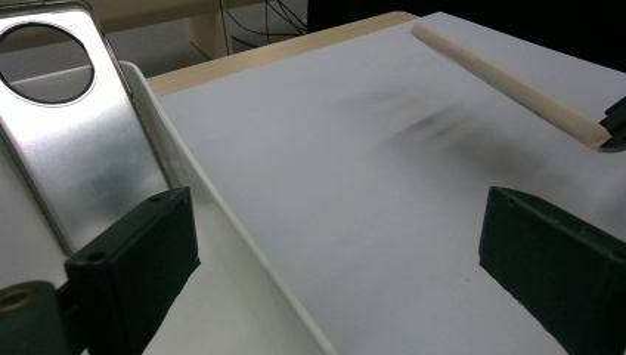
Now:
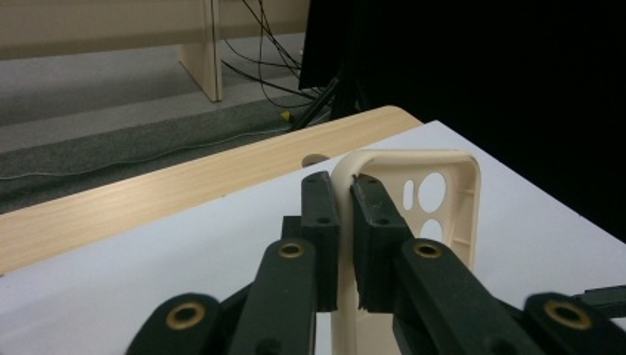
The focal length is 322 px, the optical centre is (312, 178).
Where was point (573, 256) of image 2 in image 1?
[570, 81]
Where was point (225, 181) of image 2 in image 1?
[259, 64]
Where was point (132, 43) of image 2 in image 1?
[147, 20]
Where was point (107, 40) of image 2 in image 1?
[125, 19]
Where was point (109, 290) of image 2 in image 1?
[187, 116]
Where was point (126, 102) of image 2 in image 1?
hidden
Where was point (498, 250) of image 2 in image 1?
hidden
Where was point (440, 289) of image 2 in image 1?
on the gripper
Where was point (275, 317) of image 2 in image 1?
on the gripper
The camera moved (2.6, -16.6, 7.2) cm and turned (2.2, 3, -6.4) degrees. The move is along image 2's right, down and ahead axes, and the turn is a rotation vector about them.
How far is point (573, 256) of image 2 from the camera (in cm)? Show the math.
Same point in image 1: (570, 81)
Lens distortion: small
Without the rotation = (570, 81) rotated by (-2.2, -3, 6.4) degrees = (549, 125)
Shift in y = 125 − 256 = -131 px
Pixels from centre = 125 − 178 = -53 px
Depth = (focal length × move down − pixels from centre × move ahead) ÷ shift = (322 × (-16.6) − (-53) × 7.2) ÷ (-131) = (-5345.2 − (-381.6)) ÷ (-131) = -4963.6 ÷ (-131) = 37.9 cm
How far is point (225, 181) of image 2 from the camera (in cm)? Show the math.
Same point in image 1: (259, 64)
Lens distortion: small
Without the rotation = (259, 64) rotated by (-2.2, -3, 6.4) degrees = (255, 71)
Shift in y = 71 − 181 = -110 px
Pixels from centre = 71 − 178 = -107 px
Depth = (focal length × move down − pixels from centre × move ahead) ÷ shift = (322 × (-16.6) − (-107) × 7.2) ÷ (-110) = (-5345.2 − (-770.4)) ÷ (-110) = -4574.8 ÷ (-110) = 41.6 cm
